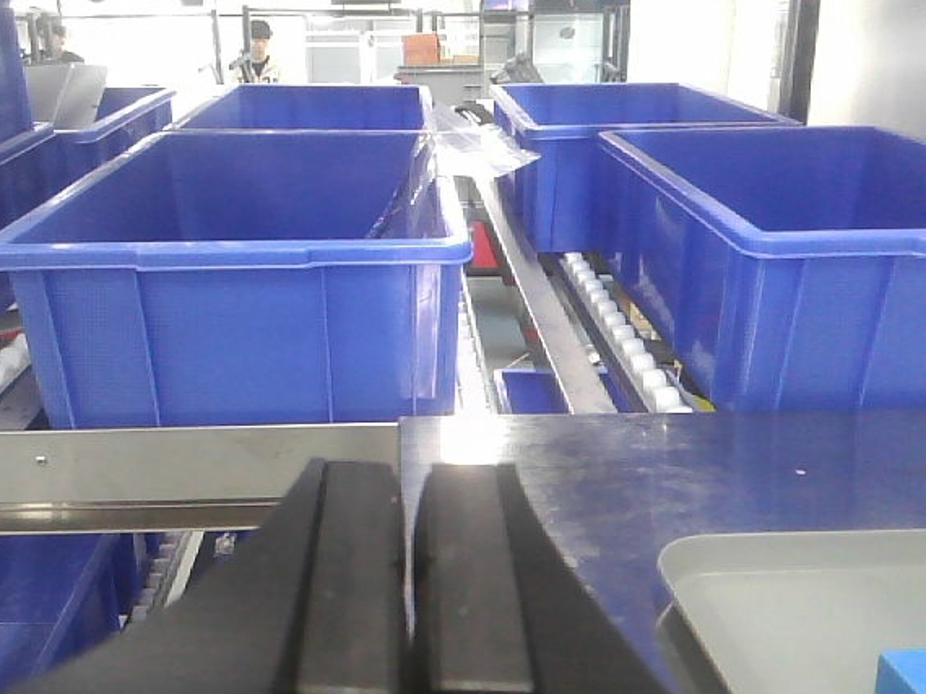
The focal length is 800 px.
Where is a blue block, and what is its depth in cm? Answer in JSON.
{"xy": [910, 663], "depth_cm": 27.7}
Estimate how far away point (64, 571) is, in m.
1.074
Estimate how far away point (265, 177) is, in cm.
96.4
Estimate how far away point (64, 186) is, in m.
0.981
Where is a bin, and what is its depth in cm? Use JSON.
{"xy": [202, 285], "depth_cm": 56.9}
